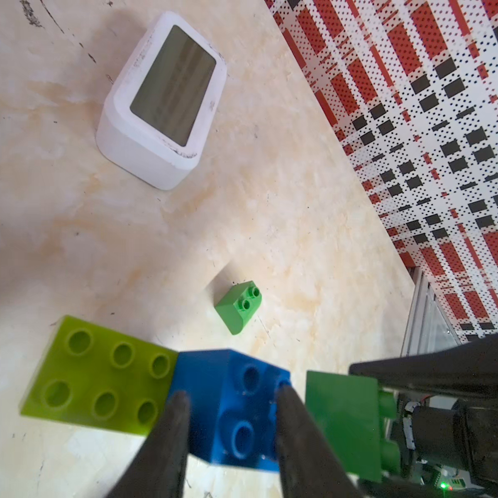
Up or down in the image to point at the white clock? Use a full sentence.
As shown by the wrist cam, the gripper reaches the white clock in aim by moving up.
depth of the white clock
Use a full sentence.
From the lens, the white clock is about 0.216 metres away.
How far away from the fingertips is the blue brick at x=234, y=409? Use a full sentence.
The straight-line distance between the gripper tips and the blue brick at x=234, y=409 is 0.006 metres.
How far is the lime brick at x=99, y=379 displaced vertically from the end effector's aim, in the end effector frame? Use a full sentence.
The tool-frame vertical offset from the gripper line to the lime brick at x=99, y=379 comes out to 0.005 metres up.
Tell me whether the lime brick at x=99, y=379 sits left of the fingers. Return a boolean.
True
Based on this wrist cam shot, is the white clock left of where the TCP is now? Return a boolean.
True
